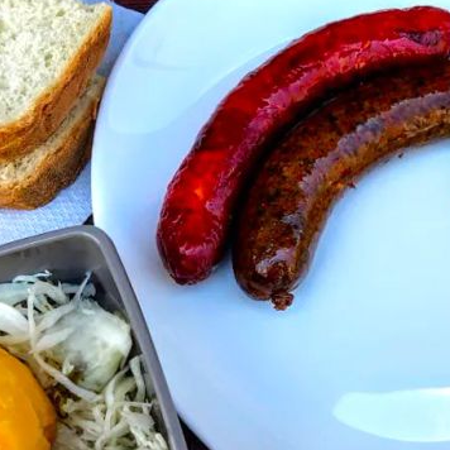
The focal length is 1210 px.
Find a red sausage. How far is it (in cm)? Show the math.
Location: (276, 113)
Endpoints: (157, 237), (427, 6)
Apparent size = sqrt((427 - 157)**2 + (237 - 6)**2) = 355 px
Real size ~ 14.4 cm
Distance = focal length * real size / apparent size = 1210 * 14.4 / 355 = 49.1 cm
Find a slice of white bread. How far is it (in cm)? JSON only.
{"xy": [24, 170], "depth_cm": 49.7}
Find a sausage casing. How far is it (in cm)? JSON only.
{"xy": [353, 153], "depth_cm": 49.1}
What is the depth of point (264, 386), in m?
0.480
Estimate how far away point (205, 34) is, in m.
0.531
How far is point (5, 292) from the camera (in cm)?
41.0
